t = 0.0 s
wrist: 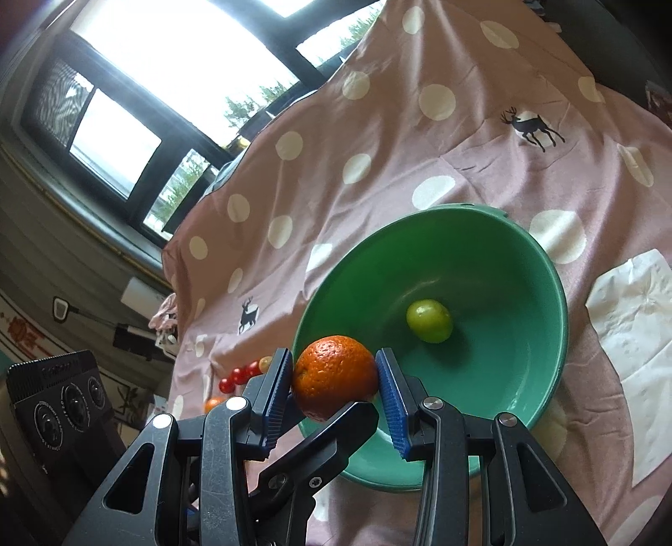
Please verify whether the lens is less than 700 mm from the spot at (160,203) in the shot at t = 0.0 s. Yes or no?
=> No.
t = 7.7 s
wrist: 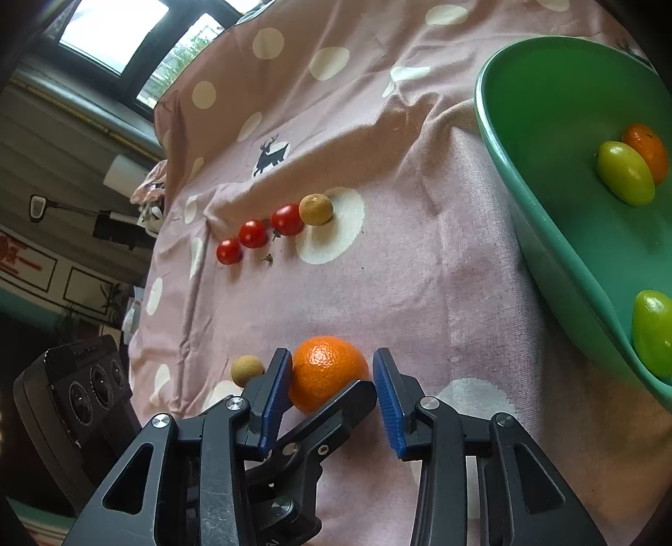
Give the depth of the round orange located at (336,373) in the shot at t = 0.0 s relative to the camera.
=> 101 mm.
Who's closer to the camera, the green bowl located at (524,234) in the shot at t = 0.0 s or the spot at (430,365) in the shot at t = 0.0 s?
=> The green bowl located at (524,234) in the shot at t = 0.0 s.
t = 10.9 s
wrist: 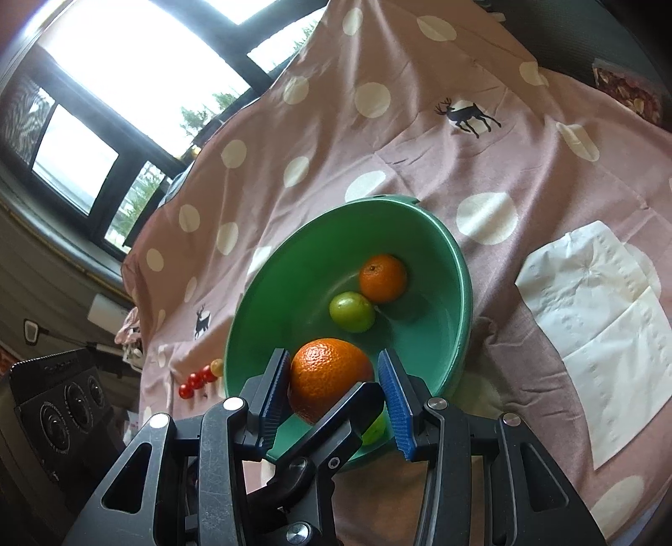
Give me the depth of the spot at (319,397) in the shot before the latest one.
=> 114 mm.
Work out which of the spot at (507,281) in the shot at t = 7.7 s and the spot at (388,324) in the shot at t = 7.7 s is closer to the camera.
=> The spot at (507,281) in the shot at t = 7.7 s.
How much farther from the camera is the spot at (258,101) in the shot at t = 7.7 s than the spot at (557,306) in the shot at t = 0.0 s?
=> 290 mm.
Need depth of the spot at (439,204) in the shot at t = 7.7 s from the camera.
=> 141 mm.
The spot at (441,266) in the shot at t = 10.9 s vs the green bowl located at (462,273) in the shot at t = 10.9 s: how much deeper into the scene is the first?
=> 57 mm.
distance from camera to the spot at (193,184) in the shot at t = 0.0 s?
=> 1174 mm.
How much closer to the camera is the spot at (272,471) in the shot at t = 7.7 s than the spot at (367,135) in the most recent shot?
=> 308 mm.
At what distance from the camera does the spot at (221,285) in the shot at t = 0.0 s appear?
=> 662 mm.
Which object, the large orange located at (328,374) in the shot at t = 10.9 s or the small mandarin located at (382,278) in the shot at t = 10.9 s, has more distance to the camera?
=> The small mandarin.
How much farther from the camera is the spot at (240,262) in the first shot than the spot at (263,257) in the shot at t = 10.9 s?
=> 251 mm.
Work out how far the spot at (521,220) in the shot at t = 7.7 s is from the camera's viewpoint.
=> 81 mm.
